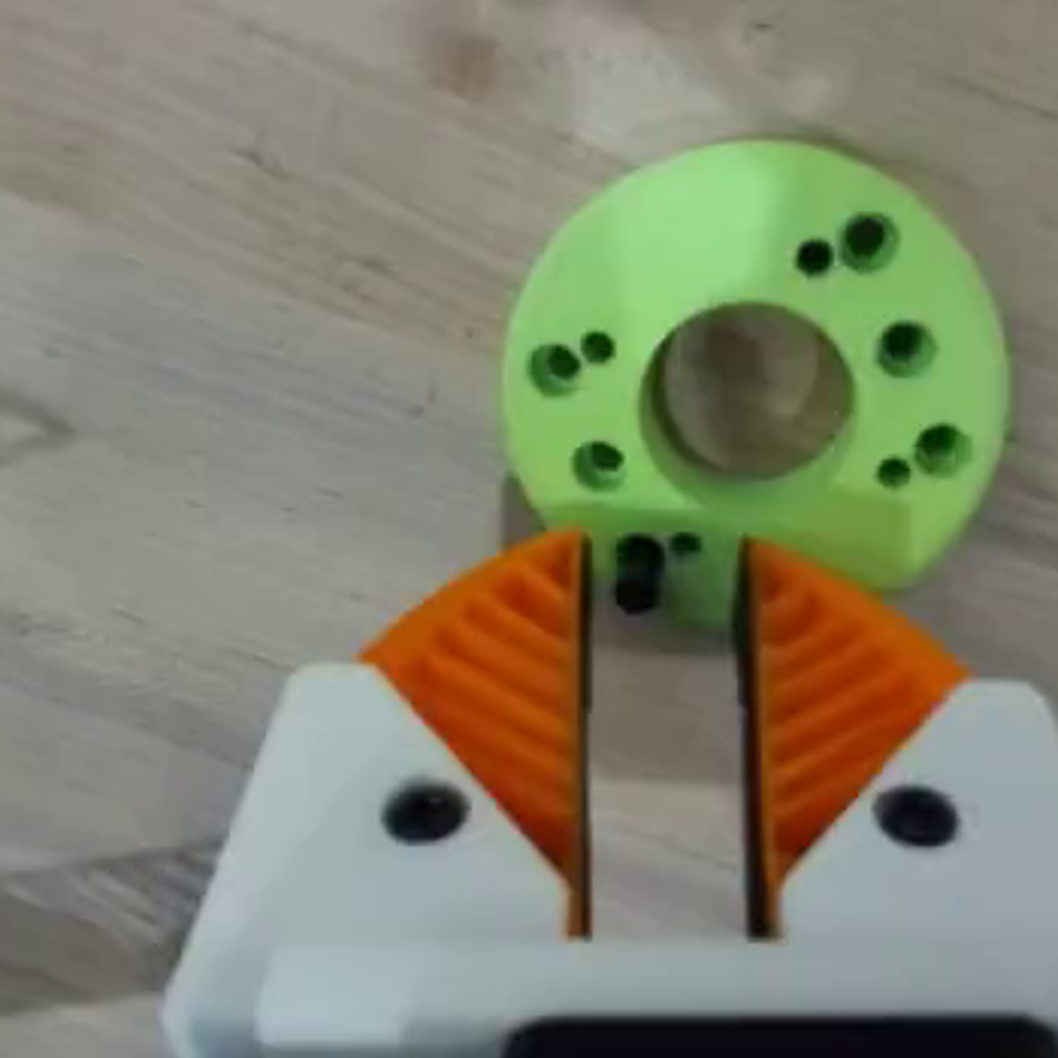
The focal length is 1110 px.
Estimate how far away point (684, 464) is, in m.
0.21
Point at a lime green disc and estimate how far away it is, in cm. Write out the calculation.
Location: (766, 222)
Endpoints: (506, 427), (998, 327)
Apparent span = sqrt((998 - 506)**2 + (427 - 327)**2) = 502 px
Physical span ~ 8.8 cm
Distance from the camera = focal length * physical span / apparent span = 1110 * 8.8 / 502 = 19.5 cm
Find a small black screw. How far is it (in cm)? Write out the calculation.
Location: (430, 802)
Endpoints: (385, 813), (467, 813)
Apparent span = 467 - 385 = 82 px
Physical span ~ 1.0 cm
Distance from the camera = focal length * physical span / apparent span = 1110 * 1.0 / 82 = 13.5 cm
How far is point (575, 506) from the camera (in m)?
0.20
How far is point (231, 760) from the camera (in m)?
0.26
